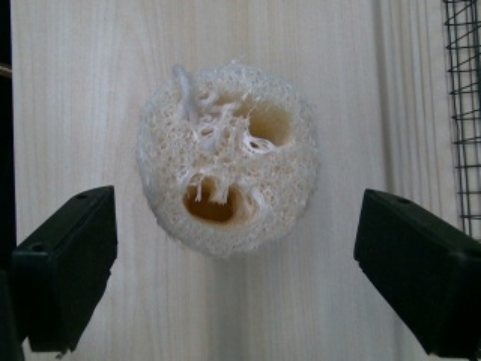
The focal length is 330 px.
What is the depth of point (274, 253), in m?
0.18
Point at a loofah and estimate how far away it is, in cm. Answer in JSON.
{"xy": [227, 161], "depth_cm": 10.4}
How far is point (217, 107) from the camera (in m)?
0.10
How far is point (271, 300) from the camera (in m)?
0.18
